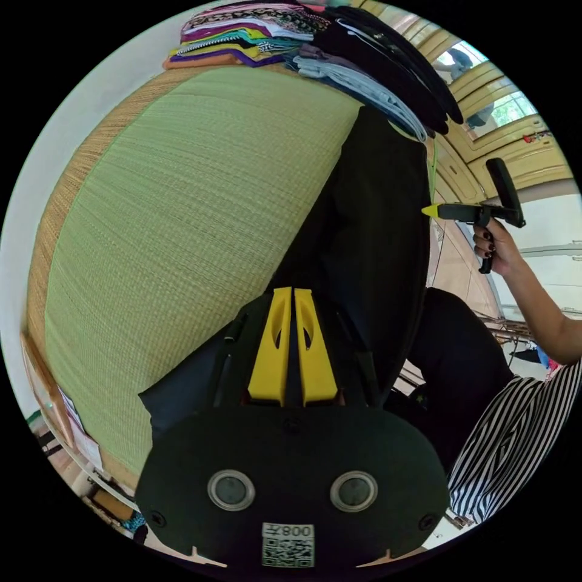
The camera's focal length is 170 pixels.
Can you tell how far the surface at (186, 362) is from the camera? Round it. Don't use digits.

eighteen centimetres

I'd like the distance from the camera to the surface at (200, 361). Round it. Don't use digits.

seventeen centimetres

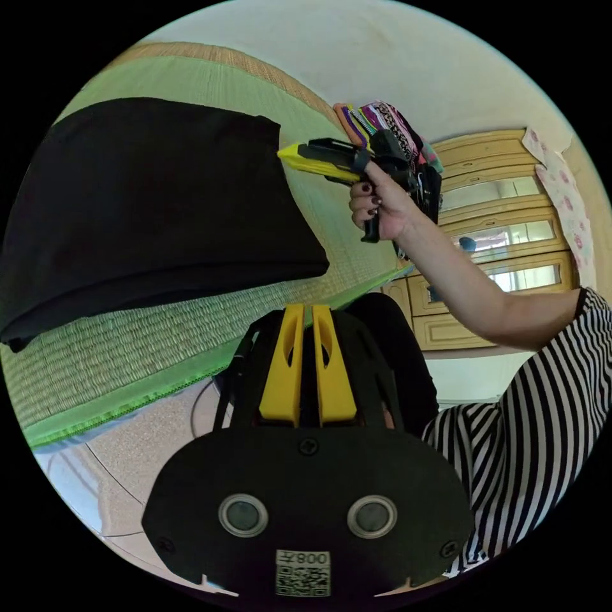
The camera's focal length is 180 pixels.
Can you tell how far the surface at (276, 364) is from the camera? Round it. Don't use digits.

eight centimetres

I'd like the distance from the camera to the surface at (160, 314). Round it. Don't use digits.

eleven centimetres

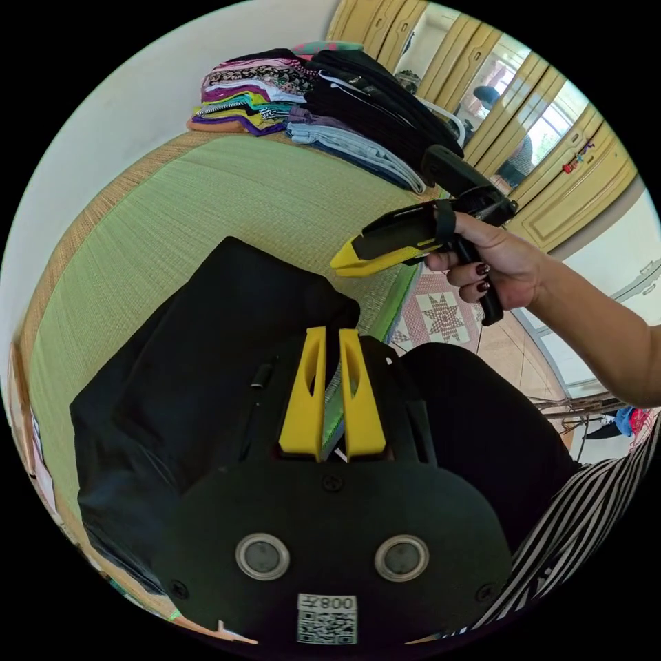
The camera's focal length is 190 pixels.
Can you tell how far the surface at (186, 205) is from the camera? Round it. Don't use digits.

twenty-four centimetres

I'd like the distance from the camera to the surface at (460, 305). Round it. Don't use digits.

one hundred three centimetres

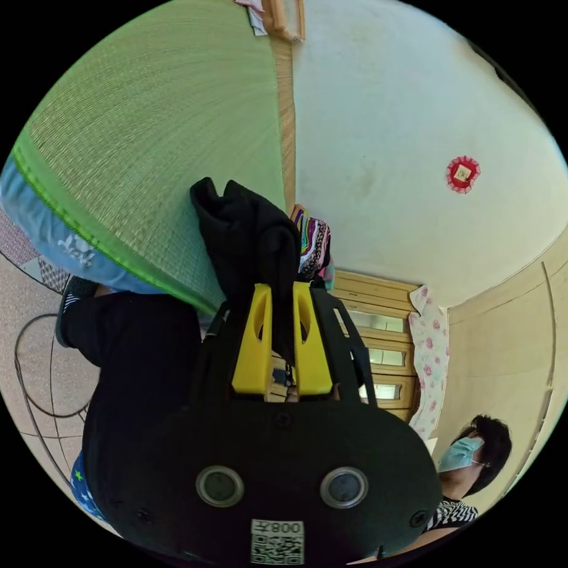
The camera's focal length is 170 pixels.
Can you tell how far the surface at (363, 259) is from the camera? Round it. Don't use digits.

one hundred fifty-six centimetres

I'd like the distance from the camera to the surface at (310, 364). Round it. Don't use digits.

seven centimetres

